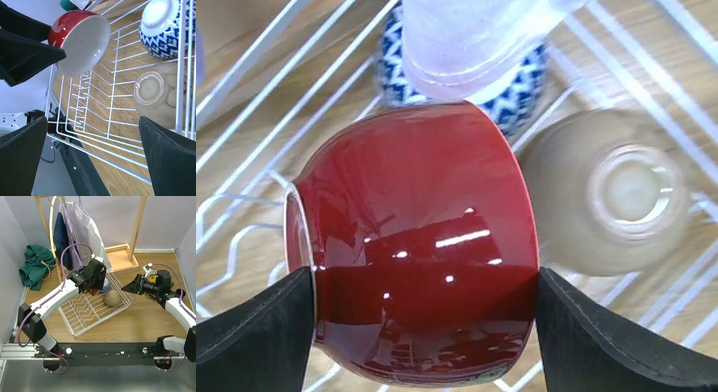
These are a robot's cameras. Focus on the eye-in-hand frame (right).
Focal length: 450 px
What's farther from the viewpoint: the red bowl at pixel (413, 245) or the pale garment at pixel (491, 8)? the red bowl
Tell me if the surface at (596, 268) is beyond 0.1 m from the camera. yes
